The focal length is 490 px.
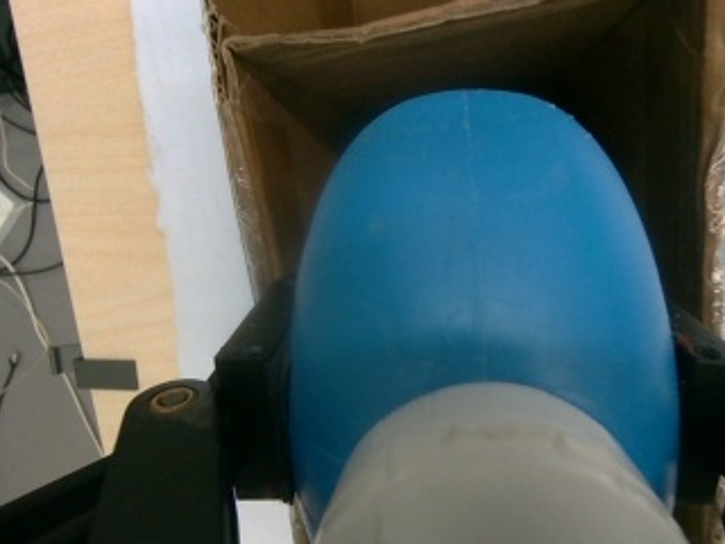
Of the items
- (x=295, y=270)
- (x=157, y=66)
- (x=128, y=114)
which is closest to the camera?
(x=295, y=270)

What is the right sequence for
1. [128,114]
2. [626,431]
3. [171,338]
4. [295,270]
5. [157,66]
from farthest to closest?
[171,338]
[128,114]
[157,66]
[295,270]
[626,431]

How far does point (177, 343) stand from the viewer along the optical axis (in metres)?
0.327

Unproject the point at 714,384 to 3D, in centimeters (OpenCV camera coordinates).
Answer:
(5.3, 1.7, 6.9)

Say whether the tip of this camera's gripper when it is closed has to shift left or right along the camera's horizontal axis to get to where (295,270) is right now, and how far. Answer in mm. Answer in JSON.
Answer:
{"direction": "left", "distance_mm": 36}

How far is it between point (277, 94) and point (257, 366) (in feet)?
0.261

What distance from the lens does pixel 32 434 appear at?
119.9 centimetres

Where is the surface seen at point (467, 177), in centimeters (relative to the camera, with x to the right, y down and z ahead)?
(1.7, -1.5, 7.7)

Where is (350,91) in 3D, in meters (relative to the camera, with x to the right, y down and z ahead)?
(-0.004, -0.056, 0.153)

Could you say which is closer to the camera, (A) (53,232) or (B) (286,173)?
(B) (286,173)

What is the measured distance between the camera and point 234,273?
0.298 metres

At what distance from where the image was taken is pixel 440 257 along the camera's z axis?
7.3 cm

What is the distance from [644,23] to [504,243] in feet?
0.264

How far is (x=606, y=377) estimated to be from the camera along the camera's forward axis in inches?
2.64

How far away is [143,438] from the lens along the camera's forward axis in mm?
63

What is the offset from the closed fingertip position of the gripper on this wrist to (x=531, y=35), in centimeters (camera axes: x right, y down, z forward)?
(2.1, -6.5, 0.4)

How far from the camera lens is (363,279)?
0.247 ft

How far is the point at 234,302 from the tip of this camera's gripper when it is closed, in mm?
214

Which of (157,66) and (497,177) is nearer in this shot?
(497,177)

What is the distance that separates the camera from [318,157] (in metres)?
0.155

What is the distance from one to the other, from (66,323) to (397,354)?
1235mm

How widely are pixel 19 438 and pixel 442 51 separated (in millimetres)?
1427

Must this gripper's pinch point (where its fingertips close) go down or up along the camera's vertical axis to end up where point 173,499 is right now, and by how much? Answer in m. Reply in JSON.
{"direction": "down", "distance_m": 0.017}

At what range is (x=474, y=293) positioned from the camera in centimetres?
7.0

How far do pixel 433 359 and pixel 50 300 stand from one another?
4.099ft

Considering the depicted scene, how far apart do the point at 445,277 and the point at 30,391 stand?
53.78 inches

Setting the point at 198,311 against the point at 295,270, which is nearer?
the point at 295,270
